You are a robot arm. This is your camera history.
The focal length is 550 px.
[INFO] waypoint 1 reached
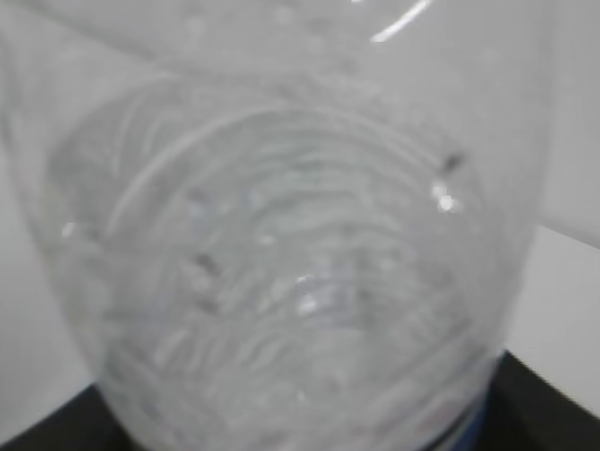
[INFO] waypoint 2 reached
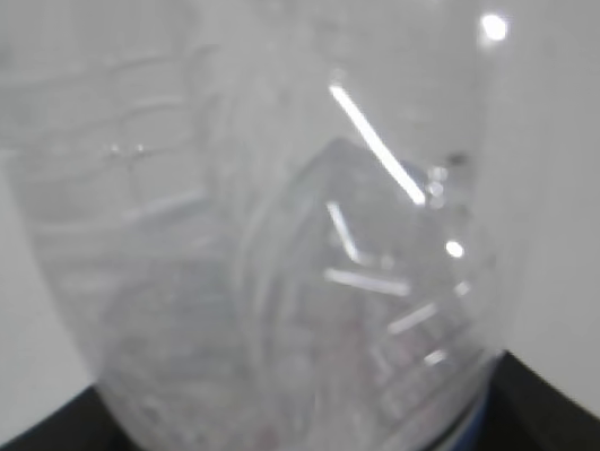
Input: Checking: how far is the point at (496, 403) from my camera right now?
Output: Approximately 0.086 m.
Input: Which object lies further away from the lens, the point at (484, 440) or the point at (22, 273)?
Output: The point at (22, 273).
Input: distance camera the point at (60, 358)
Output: Approximately 0.374 m.
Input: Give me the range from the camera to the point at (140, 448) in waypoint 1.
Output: Approximately 0.090 m.
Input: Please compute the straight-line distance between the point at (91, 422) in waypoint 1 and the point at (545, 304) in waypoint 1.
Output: Approximately 0.403 m.
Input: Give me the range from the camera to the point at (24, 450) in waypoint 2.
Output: Approximately 0.073 m.
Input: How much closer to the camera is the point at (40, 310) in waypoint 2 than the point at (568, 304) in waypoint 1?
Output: 0.067 m.
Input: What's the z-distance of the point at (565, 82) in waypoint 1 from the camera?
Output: Approximately 0.410 m.
